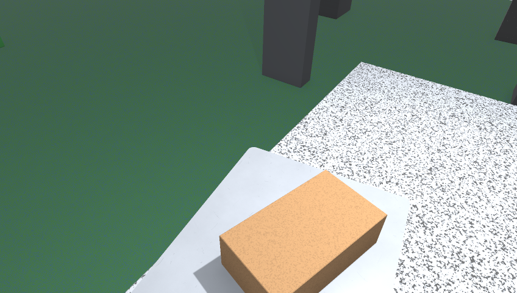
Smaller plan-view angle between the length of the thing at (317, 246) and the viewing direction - 50°
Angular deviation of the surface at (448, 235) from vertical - 90°
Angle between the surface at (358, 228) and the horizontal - 0°
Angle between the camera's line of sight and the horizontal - 40°
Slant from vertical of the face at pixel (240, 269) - 0°
